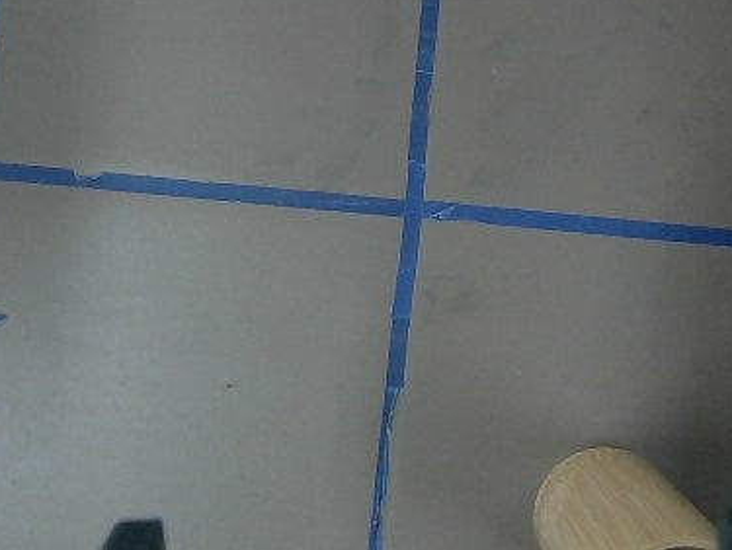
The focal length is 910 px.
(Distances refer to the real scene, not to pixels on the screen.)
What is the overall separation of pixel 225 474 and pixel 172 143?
0.190 m

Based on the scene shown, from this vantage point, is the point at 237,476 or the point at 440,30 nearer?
the point at 440,30

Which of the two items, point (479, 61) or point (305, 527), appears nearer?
point (479, 61)

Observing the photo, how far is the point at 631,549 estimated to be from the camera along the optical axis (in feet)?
1.331

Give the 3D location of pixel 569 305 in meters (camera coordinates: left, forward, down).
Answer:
(-0.114, 0.512, 0.017)

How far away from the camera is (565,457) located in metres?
0.525

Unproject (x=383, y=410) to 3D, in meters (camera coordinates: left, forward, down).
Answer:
(-0.010, 0.520, 0.076)

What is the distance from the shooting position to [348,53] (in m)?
0.494

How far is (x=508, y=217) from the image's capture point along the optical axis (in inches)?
19.92

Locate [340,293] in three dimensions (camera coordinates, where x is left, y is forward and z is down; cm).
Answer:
(1.4, 51.2, 1.0)

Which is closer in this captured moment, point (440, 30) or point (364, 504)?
point (440, 30)

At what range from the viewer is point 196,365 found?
51.7cm

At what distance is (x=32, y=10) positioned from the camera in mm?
492

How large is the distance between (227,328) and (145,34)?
17.0 cm

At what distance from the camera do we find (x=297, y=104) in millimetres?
498

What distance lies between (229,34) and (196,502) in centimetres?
26.5

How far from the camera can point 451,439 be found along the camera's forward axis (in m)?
0.523

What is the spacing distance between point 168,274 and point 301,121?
0.113 metres

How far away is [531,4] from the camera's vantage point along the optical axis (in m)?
0.491

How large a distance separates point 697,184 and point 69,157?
350mm

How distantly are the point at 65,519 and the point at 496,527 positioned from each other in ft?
0.806
